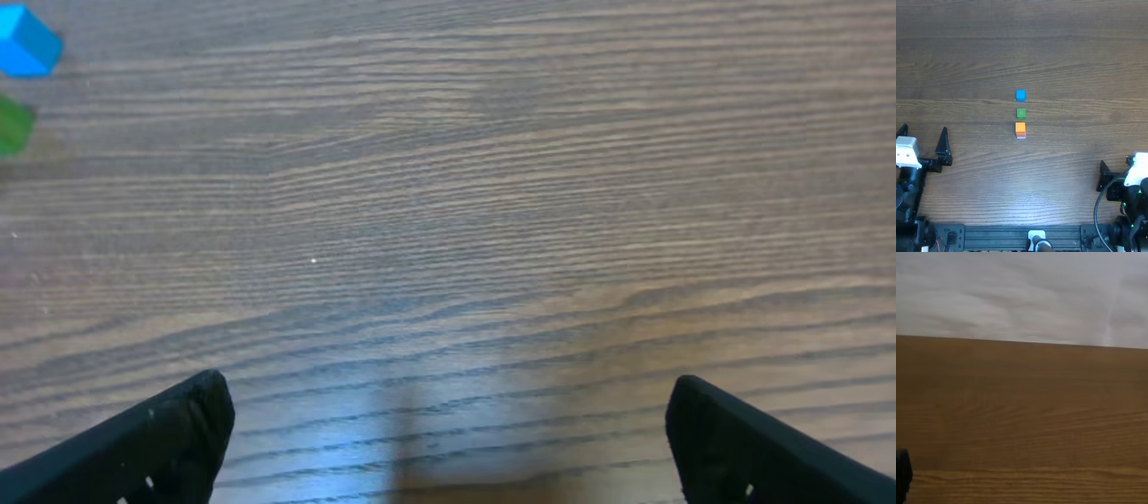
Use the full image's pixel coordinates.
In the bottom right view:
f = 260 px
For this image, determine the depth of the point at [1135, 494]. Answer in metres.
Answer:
Looks like 0.291 metres.
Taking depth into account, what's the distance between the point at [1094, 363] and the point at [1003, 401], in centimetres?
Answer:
approx 25.3 centimetres
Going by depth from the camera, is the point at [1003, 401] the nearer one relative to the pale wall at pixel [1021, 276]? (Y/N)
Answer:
Y
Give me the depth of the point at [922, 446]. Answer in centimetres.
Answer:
Close to 32.8 centimetres.
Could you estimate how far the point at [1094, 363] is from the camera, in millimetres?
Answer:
Maybe 570 millimetres.
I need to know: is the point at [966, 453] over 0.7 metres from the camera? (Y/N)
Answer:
N
